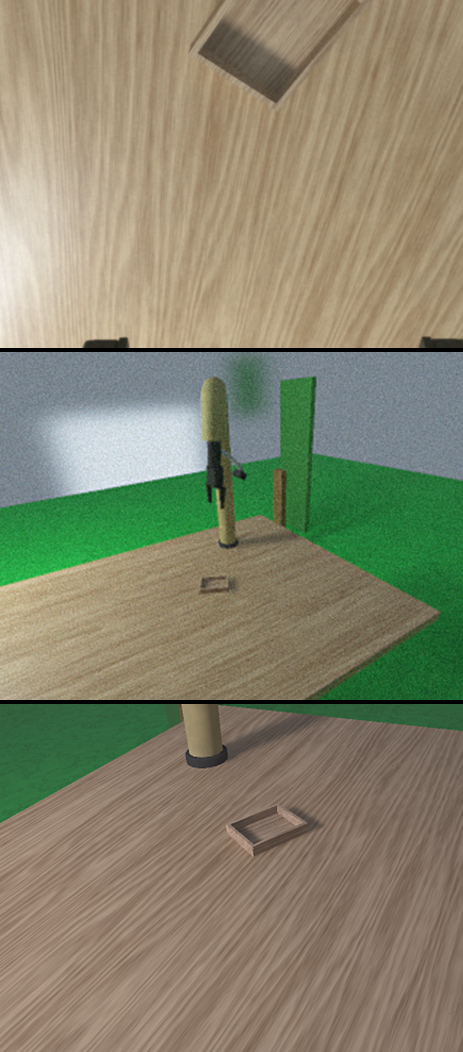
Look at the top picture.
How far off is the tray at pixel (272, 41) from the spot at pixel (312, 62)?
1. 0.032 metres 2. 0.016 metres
1
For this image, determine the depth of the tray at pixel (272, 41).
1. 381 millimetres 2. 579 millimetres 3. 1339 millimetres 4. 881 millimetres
1
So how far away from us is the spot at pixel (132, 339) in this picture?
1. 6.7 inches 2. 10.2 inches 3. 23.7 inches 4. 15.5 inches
3
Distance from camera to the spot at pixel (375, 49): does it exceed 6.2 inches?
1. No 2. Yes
2
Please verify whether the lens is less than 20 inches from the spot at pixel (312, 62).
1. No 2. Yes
2
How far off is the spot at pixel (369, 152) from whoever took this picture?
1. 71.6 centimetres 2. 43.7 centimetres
2
